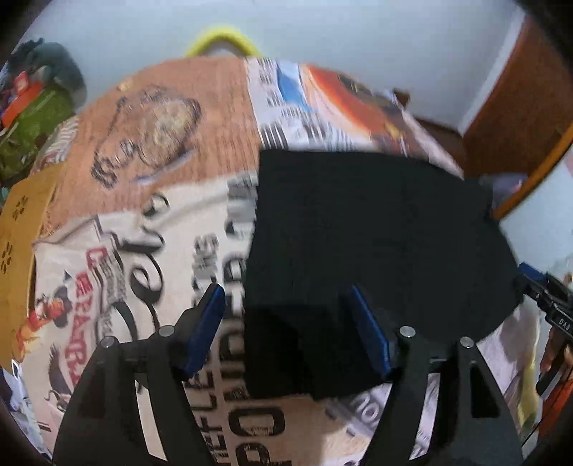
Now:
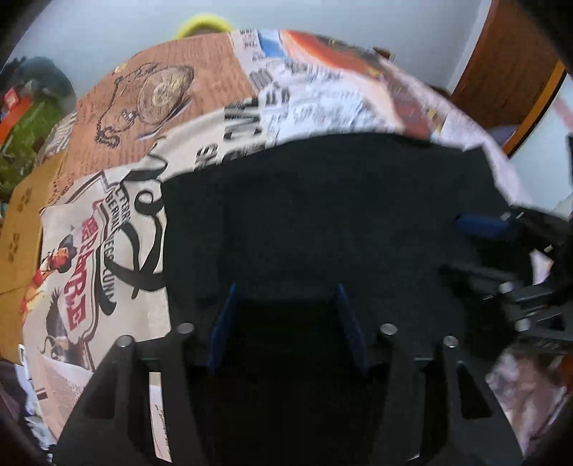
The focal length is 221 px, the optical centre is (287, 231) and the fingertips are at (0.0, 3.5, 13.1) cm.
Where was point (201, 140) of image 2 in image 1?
[201, 223]
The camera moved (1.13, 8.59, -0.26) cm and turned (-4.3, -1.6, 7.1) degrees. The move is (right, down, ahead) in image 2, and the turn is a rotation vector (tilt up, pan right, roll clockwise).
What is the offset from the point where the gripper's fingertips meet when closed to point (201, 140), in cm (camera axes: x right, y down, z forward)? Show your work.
In image 1: (201, 223)
Lens distortion: too large to triangulate
Depth ≈ 20.8 cm
Right of the camera ≈ -9.1 cm
Down from the camera ≈ -9.7 cm
Offset = (right, down, depth) - fingertips = (-9.1, -9.7, 20.8) - (0.0, 3.5, 13.1) = (-9.1, -13.2, 7.7) cm
Would closing now pinch that exact spot? no
